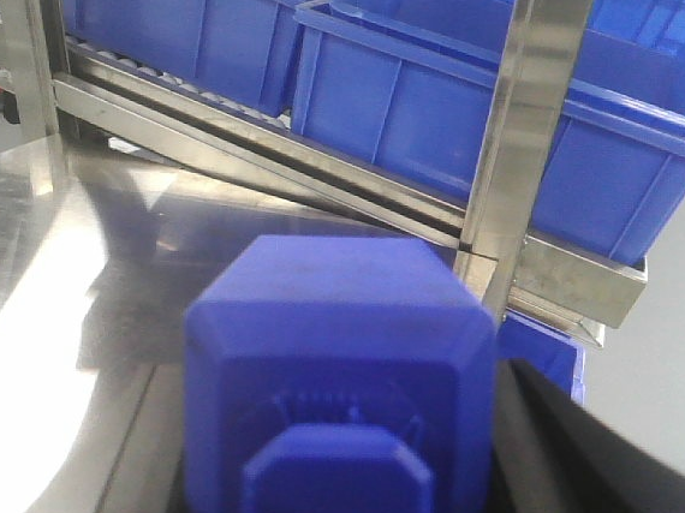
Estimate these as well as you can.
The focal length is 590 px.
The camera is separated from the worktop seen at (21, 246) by 0.560 m.
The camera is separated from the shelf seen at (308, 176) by 0.713 m.
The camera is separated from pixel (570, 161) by 0.620 m.
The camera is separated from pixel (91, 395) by 0.417 m.
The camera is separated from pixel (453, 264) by 0.620 m.
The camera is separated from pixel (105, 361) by 0.448 m.
